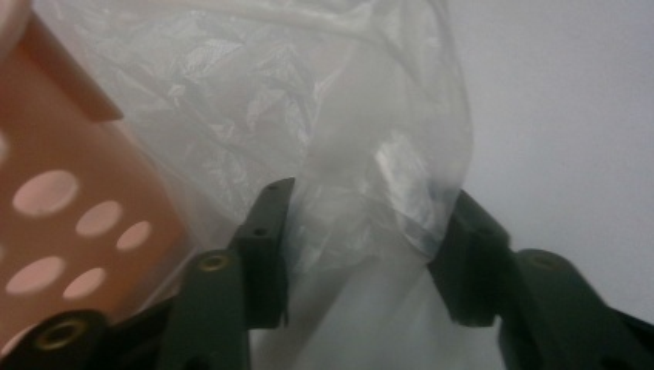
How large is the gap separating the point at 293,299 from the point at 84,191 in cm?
5.6

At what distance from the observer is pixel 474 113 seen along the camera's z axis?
132mm

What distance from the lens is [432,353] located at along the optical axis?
0.102 metres

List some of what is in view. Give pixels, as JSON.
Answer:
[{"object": "bag", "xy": [370, 191]}]

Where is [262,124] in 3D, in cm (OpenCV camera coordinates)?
(-2.3, -2.2, 11.8)

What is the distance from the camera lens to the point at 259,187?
0.104 meters

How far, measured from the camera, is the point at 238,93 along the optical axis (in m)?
0.124

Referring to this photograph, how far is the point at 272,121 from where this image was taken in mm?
119

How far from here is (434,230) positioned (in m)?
0.084

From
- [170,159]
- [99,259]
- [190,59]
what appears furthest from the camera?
[190,59]

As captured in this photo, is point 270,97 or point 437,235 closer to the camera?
point 437,235

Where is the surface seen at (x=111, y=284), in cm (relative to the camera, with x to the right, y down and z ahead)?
(-6.0, 2.7, 9.2)

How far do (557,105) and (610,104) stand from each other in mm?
23

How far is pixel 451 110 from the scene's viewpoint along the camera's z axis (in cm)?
12.4

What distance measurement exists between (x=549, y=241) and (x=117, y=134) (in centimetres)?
13.2

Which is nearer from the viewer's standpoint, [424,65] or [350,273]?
[350,273]

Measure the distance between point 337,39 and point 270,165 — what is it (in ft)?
0.235

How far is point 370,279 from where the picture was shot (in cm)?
9.8
